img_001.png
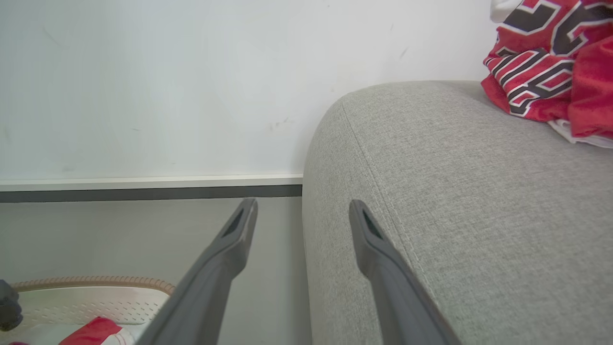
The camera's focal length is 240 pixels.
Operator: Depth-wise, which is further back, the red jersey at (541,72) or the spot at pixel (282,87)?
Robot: the spot at pixel (282,87)
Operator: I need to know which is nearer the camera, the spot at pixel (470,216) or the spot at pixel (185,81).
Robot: the spot at pixel (470,216)
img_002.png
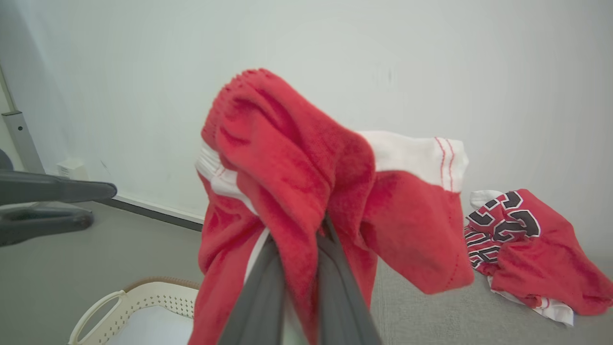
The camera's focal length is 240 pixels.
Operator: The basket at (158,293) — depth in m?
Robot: 0.509 metres
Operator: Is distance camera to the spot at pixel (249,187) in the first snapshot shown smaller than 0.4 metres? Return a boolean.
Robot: false
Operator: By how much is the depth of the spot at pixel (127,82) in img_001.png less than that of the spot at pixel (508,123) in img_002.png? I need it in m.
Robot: 0.086 metres
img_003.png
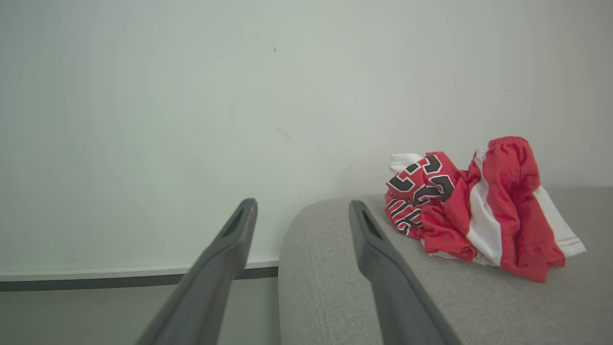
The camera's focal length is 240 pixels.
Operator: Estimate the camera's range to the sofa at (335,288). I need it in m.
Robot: 0.276 metres
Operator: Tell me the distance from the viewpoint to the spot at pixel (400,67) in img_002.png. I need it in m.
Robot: 0.486 metres
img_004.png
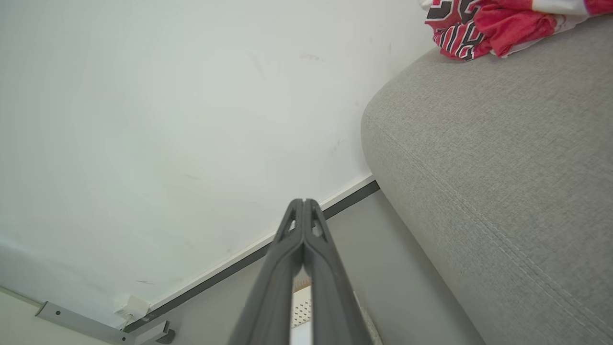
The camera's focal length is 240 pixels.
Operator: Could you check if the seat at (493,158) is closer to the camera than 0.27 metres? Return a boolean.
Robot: true
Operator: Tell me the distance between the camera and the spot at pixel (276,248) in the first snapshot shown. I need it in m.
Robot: 0.502 metres
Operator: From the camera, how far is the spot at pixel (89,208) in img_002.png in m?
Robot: 0.861 metres
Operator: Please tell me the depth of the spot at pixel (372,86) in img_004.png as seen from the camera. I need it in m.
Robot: 0.563 metres
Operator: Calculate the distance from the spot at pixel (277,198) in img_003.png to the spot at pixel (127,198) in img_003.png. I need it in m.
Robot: 0.346 metres
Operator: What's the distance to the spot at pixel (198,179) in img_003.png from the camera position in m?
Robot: 0.534 metres
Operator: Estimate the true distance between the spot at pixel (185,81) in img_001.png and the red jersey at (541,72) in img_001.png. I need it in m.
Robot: 0.477 metres
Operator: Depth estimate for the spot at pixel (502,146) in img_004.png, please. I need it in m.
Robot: 0.202 metres
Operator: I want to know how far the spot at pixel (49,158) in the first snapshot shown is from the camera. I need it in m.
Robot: 0.480 metres
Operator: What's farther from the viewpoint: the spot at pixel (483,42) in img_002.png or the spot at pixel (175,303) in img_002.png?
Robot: the spot at pixel (175,303) in img_002.png
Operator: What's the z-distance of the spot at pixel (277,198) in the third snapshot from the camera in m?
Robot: 0.588 metres
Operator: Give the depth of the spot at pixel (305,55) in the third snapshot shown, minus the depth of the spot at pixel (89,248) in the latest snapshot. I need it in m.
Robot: -0.274 metres
